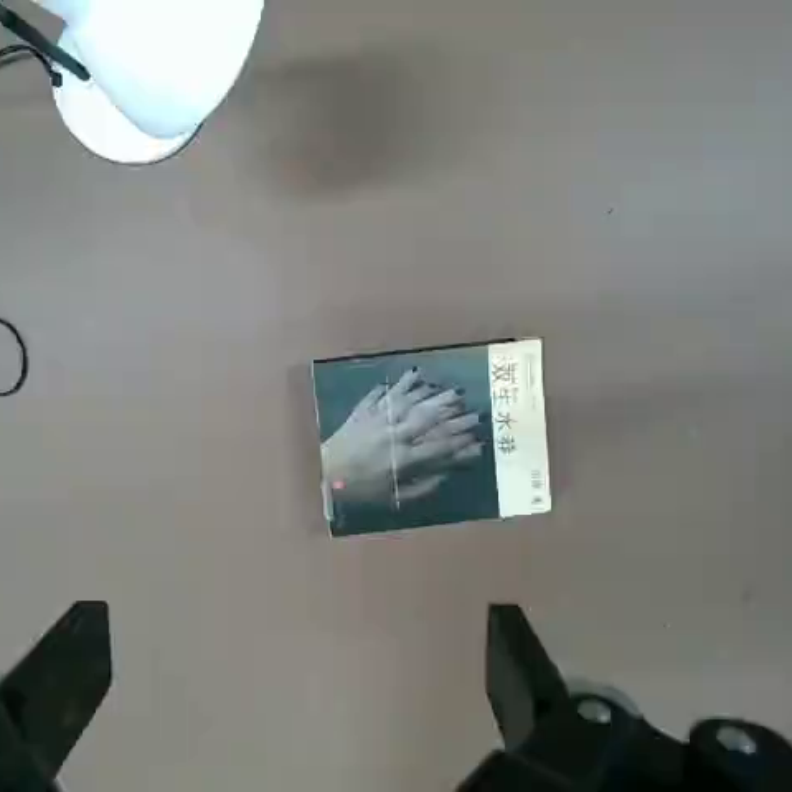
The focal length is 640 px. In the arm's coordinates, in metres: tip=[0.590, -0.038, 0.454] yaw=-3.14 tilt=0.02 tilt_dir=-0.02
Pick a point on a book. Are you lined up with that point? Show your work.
Book: pixel (429, 433)
Going straight down, the gripper lands at: (344, 402)
Error right in the picture: about 0.078 m
Error up in the picture: about -0.029 m
Picture right, in the arm's axes = (cos(yaw), sin(yaw)) = (cos(-3.14), sin(-3.14)) = (-1.000, -0.002)
Picture up, in the arm's axes = (-sin(yaw), cos(yaw)) = (0.002, -1.000)
Move = error right * picture right + error up * picture up = 0.078 * (-1.000, -0.002) + (-0.029) * (0.002, -1.000) = (-0.078, 0.029) m
Target = tip + move = (0.590, -0.038) + (-0.078, 0.029) = (0.512, -0.009) m
Distance to move = sqrt((-0.078)^2 + 0.029^2) = 0.083 m
Lined up (within 0.02 m)? 0.083 >= 0.02, so no
